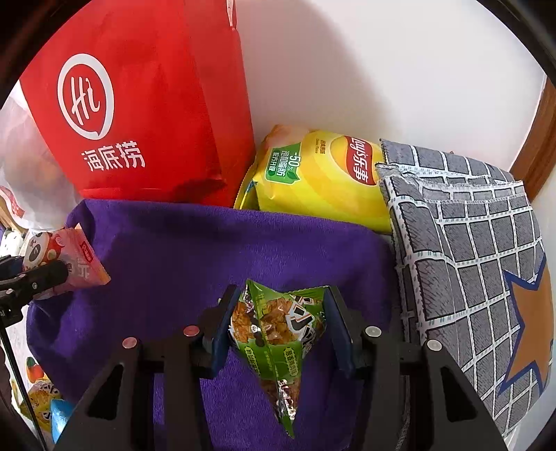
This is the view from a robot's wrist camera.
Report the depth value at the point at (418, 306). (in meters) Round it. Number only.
0.10
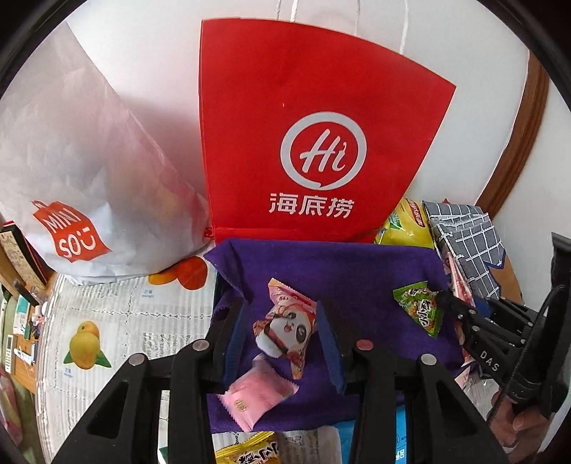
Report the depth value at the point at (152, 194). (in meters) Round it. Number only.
0.18
